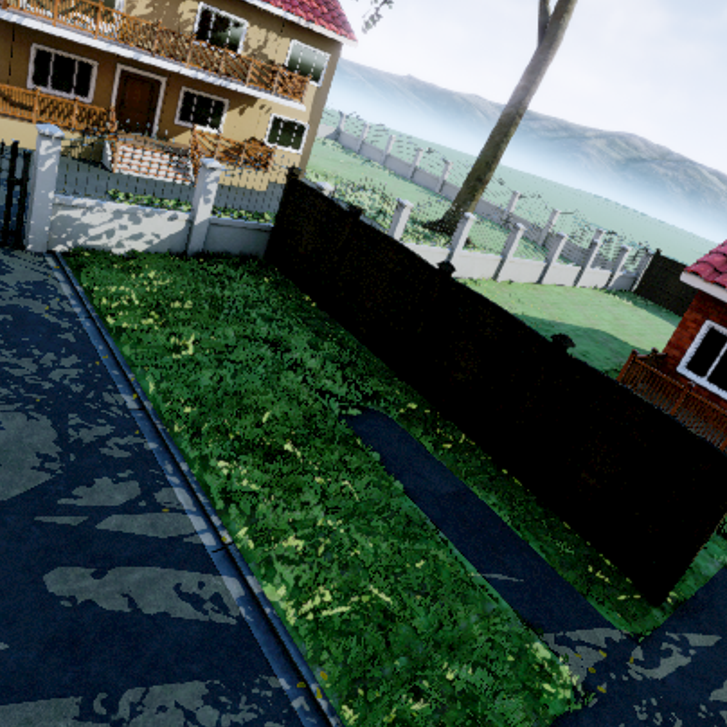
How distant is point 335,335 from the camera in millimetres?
12679

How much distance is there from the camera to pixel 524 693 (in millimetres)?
6288

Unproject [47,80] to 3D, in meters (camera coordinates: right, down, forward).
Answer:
(-10.55, -9.52, 18.80)

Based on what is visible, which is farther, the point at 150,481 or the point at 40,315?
the point at 40,315

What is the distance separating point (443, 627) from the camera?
22.3 ft

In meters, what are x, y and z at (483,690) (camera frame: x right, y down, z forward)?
(1.26, 3.40, 6.28)

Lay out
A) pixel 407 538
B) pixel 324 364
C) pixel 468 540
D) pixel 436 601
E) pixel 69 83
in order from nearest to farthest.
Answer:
pixel 436 601 < pixel 407 538 < pixel 468 540 < pixel 324 364 < pixel 69 83

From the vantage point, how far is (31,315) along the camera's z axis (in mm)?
9735

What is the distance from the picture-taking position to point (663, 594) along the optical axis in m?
8.16

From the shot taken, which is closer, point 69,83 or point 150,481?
point 150,481

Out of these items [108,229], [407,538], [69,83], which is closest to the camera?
[407,538]

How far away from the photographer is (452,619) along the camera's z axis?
22.9ft

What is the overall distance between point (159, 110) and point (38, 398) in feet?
55.6

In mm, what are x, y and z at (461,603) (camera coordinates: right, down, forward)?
(1185, 2867, 7149)

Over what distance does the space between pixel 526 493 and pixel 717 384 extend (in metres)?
6.65

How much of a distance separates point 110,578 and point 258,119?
21776 millimetres

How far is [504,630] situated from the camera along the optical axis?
7.04 metres

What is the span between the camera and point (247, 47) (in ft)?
71.8

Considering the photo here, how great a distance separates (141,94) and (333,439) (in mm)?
17702

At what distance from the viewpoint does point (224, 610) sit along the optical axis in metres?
6.21

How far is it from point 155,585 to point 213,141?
20893 millimetres

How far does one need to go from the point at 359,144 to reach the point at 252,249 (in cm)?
3456

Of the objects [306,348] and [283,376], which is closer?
[283,376]
